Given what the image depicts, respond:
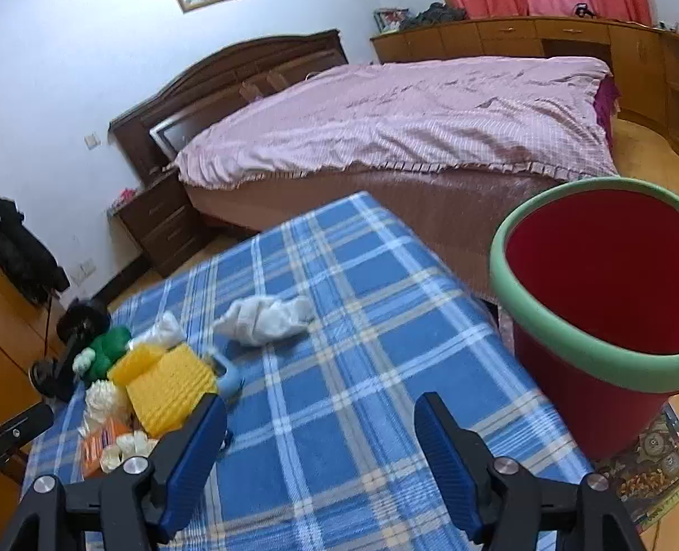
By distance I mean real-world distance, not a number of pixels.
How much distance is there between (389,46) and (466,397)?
3.61 m

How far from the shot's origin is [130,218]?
63.45 inches

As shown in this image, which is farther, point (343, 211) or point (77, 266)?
point (77, 266)

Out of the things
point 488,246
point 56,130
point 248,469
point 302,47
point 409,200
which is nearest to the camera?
point 248,469

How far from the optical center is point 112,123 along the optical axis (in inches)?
64.45

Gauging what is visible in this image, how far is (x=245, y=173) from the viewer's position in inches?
49.88

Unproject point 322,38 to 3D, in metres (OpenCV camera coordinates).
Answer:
(-0.110, -2.094, 2.493)

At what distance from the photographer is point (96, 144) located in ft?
5.32

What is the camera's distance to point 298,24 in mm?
2357

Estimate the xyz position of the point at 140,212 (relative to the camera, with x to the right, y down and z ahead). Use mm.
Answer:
(-1083, -370, 1644)

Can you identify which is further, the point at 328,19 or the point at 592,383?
the point at 328,19

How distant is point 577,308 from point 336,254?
328 mm

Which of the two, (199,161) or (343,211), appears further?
(199,161)

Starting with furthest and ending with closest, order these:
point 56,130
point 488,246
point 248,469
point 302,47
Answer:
point 302,47 → point 56,130 → point 488,246 → point 248,469

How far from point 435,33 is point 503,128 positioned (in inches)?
105.98

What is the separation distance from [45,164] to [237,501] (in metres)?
2.24

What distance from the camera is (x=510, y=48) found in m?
2.10

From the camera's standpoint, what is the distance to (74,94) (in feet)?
4.65

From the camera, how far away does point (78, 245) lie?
5.513ft

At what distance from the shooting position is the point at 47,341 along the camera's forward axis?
3.475 feet

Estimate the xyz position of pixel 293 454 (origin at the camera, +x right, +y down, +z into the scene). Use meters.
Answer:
(-0.030, 0.120, 0.208)

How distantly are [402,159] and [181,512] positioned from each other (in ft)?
2.67
